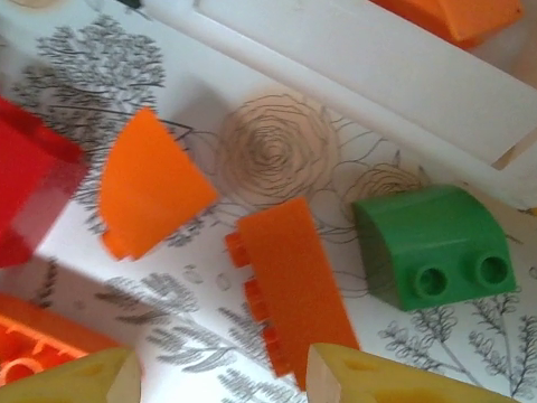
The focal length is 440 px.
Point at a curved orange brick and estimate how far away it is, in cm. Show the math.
Position in the image: (154, 188)
Edge pixels: (102, 215), (182, 151)
Span in the image = √((182 − 102)² + (215 − 151)²) = 102 px
Actual span ≈ 2.7 cm
Depth = focal length × actual span / span in the image = 440 × 2.7 / 102 = 11.6 cm
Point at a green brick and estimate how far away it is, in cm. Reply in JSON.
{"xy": [433, 246], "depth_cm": 11.6}
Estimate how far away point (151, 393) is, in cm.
14.4
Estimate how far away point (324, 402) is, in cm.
8.1
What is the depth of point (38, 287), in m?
0.147
